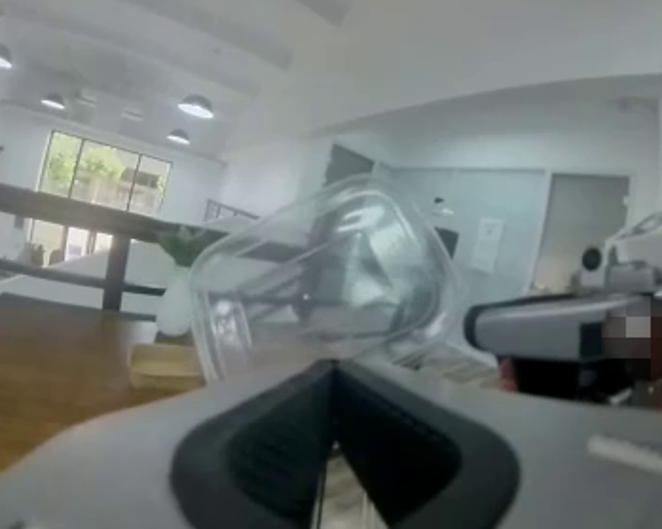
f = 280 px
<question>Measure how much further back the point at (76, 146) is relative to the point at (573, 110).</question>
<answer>About 2.65 metres.</answer>
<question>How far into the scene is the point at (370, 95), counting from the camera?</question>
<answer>2.40 metres or so.</answer>
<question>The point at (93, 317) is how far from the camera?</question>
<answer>It's 0.70 metres away.</answer>
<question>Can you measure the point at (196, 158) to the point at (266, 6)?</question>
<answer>My estimate is 4.23 metres.</answer>
